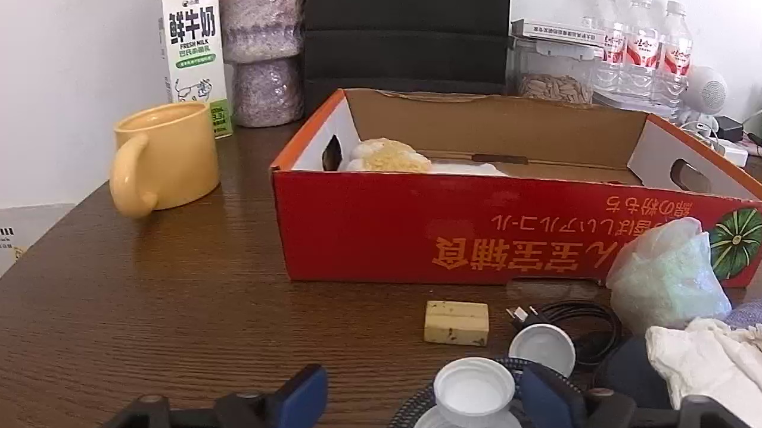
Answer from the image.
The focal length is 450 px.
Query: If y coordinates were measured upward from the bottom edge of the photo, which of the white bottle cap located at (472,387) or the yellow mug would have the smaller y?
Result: the white bottle cap
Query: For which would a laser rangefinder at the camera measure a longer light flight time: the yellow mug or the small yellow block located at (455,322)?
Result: the yellow mug
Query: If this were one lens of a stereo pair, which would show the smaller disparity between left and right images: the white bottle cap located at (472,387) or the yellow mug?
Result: the yellow mug
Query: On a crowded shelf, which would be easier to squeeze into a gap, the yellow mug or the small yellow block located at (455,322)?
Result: the small yellow block
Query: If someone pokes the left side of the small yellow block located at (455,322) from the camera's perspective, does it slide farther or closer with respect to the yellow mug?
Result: farther
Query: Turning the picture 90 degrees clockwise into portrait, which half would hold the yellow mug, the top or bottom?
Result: top
